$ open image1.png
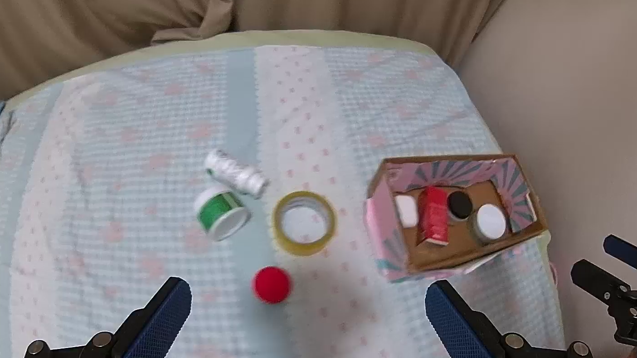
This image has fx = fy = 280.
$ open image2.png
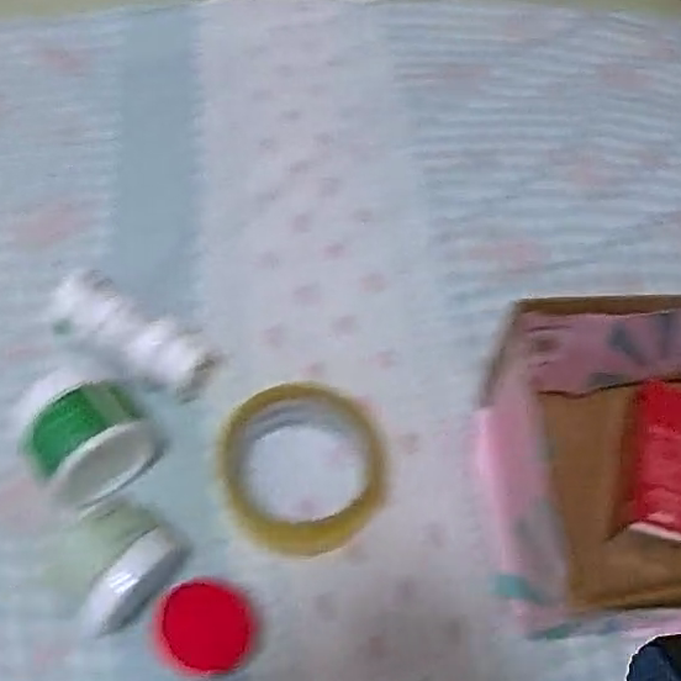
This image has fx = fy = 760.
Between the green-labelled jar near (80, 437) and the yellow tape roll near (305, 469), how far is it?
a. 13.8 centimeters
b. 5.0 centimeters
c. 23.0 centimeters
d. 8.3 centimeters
a
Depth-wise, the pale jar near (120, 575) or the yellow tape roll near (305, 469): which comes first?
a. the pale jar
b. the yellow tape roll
a
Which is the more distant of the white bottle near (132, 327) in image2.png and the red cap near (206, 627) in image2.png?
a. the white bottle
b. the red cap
a
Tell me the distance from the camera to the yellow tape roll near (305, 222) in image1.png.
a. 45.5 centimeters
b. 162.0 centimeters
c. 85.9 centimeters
a
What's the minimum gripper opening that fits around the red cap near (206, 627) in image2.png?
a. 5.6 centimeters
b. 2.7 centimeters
a
